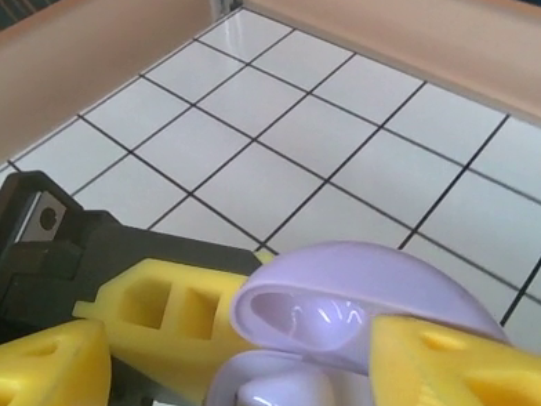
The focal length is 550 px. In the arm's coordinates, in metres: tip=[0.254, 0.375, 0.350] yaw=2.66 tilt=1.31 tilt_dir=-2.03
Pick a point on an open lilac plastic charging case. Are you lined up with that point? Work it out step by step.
Open lilac plastic charging case: pixel (340, 321)
Spot straight below the gripper: (244, 365)
Offset right in the image ≈ 0.017 m
Offset up in the image ≈ 0.003 m
Image right, in the arm's axes = (cos(yaw), sin(yaw)) = (cos(2.66), sin(2.66)) = (-0.886, 0.463)
Image up, in the arm's axes = (-sin(yaw), cos(yaw)) = (-0.463, -0.886)
Move = offset right × image right + offset up × image up = 0.017 × (-0.886, 0.463) + 0.003 × (-0.463, -0.886) = (-0.016, 0.005) m
New position = tip + move = (0.254, 0.375) + (-0.016, 0.005) = (0.238, 0.380) m
Length of the move = √((-0.016)² + 0.005²) = 0.017 m
Lined up (within 0.02 m)? 0.017 < 0.02, so yes
